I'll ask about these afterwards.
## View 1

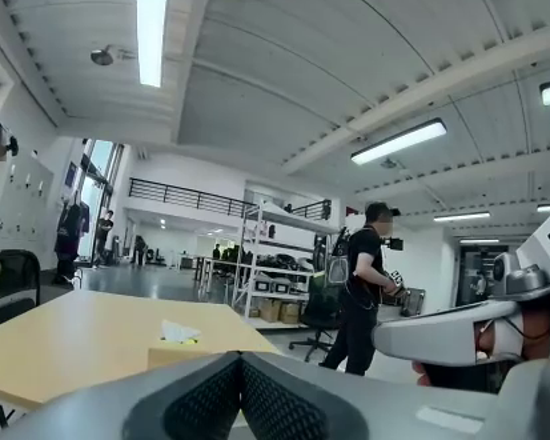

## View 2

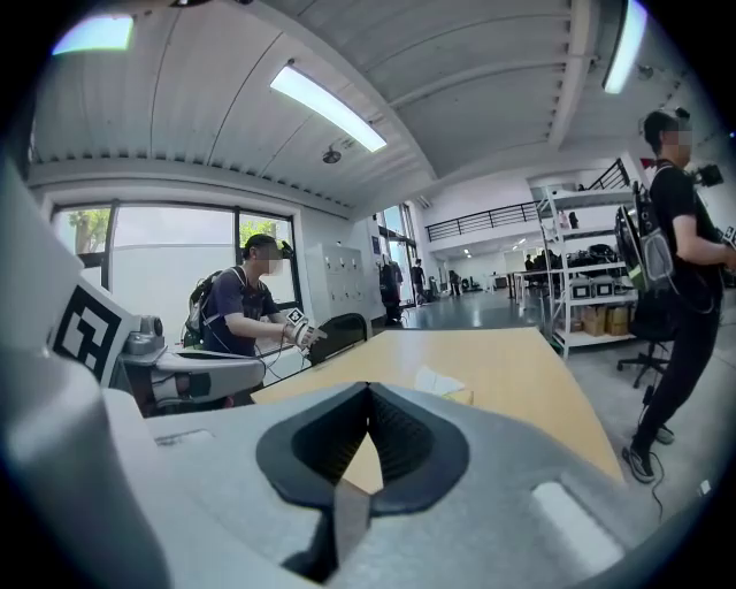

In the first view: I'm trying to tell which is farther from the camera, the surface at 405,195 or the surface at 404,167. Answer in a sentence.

Of the surface at 405,195 and the surface at 404,167, the camera is farther from the surface at 405,195.

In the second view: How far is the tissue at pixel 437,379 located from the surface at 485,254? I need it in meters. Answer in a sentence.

The distance from the tissue at pixel 437,379 to the surface at 485,254 is 4.99 m.

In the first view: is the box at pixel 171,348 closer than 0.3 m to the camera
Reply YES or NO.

NO

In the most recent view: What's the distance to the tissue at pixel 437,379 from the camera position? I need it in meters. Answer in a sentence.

The tissue at pixel 437,379 lies at roughly 0.37 m from the camera.

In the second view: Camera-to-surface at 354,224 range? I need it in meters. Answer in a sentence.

In camera coordinates, the surface at 354,224 has a depth of 3.39 m.

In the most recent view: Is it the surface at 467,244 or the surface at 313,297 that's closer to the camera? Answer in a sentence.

Between the surface at 313,297 and the surface at 467,244, the nearer to the camera turns out to be the surface at 313,297.

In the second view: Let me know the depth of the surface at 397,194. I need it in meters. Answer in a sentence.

The z-distance from the camera to the surface at 397,194 is 2.61 m.

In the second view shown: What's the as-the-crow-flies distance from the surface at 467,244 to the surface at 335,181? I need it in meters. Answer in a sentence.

The vector from the surface at 467,244 to the surface at 335,181 has a length of 3.52 m.

